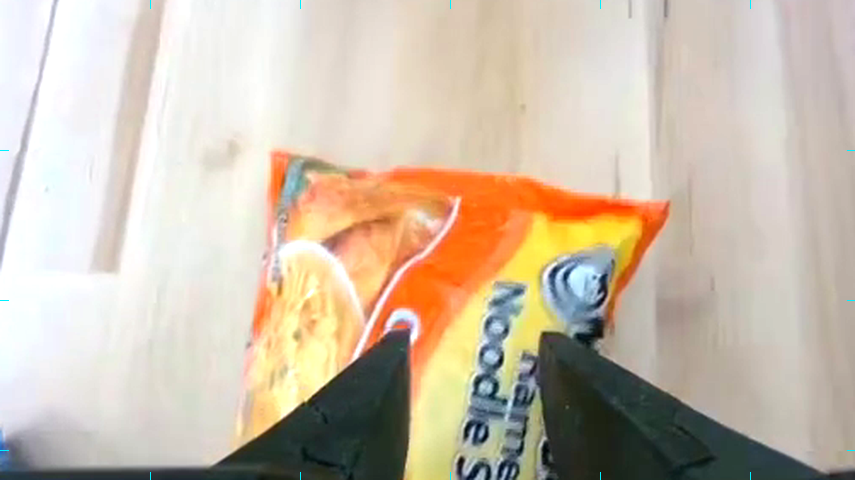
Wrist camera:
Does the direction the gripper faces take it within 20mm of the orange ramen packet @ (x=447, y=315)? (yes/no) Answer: yes
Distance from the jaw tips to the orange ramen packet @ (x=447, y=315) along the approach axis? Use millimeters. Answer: 25mm
